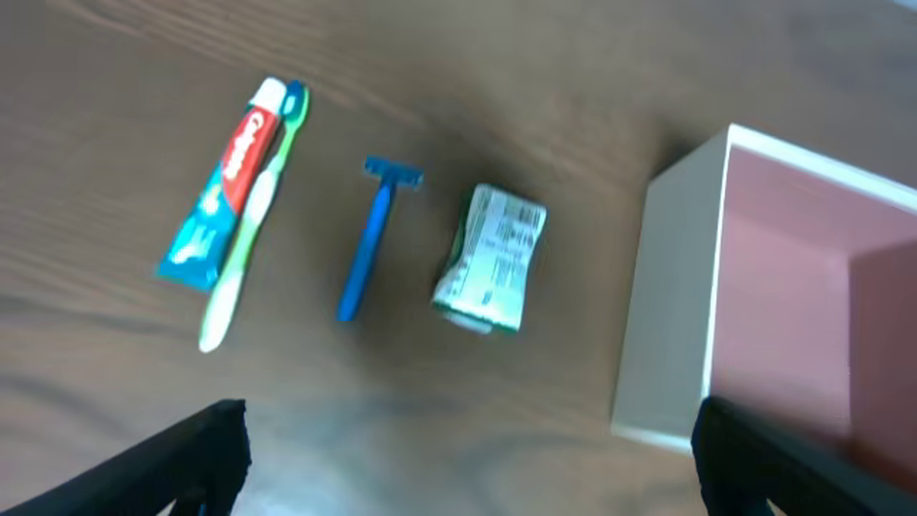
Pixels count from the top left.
After mirroring the image horizontally, which of the two has the larger x coordinate, the blue razor at (x=399, y=174) or the red toothpaste tube at (x=192, y=263)?
1: the blue razor 2: the red toothpaste tube
-> 2
Which of the red toothpaste tube at (x=192, y=263) or the blue razor at (x=399, y=174) leaves more empty space between itself and the top of the image?
1: the blue razor 2: the red toothpaste tube
-> 2
Starting at the blue razor at (x=399, y=174) in the picture, which direction, right or left, leads horizontally to the red toothpaste tube at (x=192, y=263)?
1: right 2: left
-> 2
